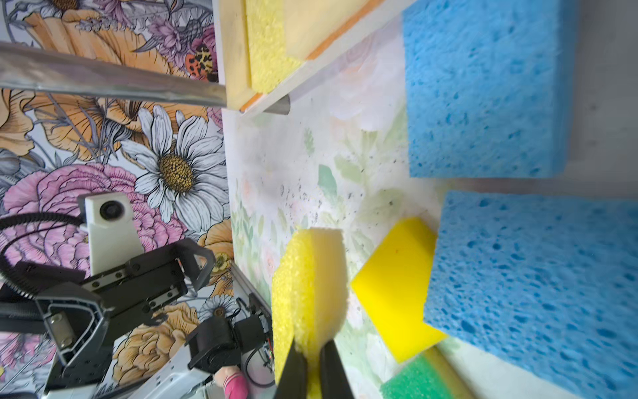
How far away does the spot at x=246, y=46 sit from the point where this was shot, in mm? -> About 210 mm
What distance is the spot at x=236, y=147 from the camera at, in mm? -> About 549 mm
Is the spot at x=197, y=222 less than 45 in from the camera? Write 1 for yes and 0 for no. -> 1
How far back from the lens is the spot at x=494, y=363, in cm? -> About 14.5 cm
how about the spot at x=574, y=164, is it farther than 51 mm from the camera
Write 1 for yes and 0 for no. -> 1
